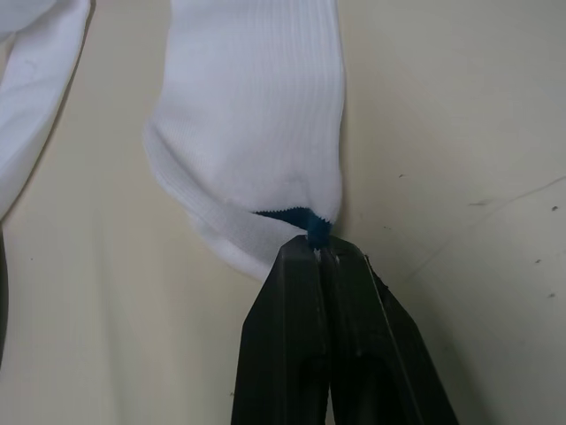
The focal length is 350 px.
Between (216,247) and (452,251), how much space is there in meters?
0.068

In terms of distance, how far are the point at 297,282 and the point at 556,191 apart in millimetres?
66

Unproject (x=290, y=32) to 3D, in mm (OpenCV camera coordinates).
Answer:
(3, -64, 123)

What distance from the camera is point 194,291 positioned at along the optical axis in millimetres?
118

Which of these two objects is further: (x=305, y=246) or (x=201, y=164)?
(x=201, y=164)

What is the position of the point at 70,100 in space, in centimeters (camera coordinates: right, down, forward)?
(-13.1, -6.8, 21.2)

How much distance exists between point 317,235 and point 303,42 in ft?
0.235

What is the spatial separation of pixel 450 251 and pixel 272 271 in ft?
0.154

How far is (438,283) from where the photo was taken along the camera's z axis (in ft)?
0.286

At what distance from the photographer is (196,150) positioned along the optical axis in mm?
125

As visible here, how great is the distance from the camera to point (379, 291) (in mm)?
69

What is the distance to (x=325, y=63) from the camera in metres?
0.113

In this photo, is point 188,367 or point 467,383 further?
point 188,367

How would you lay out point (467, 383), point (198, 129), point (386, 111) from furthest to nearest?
point (198, 129) → point (386, 111) → point (467, 383)

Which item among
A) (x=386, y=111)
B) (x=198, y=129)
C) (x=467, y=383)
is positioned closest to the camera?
(x=467, y=383)

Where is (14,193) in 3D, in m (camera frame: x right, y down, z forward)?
(-0.159, -0.011, 0.204)

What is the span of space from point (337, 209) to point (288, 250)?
24 mm

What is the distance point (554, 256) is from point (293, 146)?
7.2cm

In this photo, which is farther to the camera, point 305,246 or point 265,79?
point 265,79

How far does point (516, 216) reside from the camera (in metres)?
0.084

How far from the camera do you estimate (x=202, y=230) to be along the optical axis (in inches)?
4.47

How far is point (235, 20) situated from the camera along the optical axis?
0.451 ft

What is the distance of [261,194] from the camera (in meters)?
0.106
